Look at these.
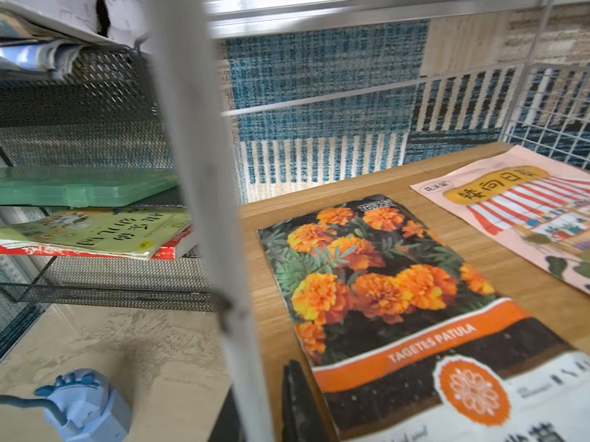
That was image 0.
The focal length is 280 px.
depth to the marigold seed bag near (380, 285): 5.7 in
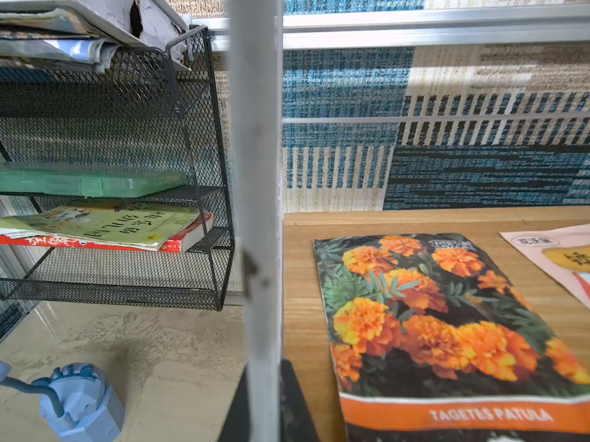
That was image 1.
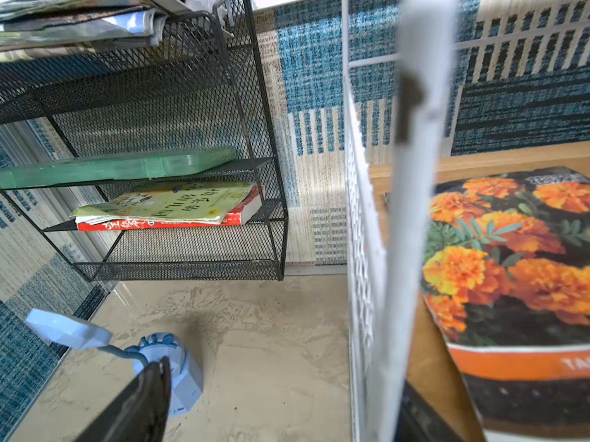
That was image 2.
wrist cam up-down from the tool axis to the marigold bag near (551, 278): 0.6 in up
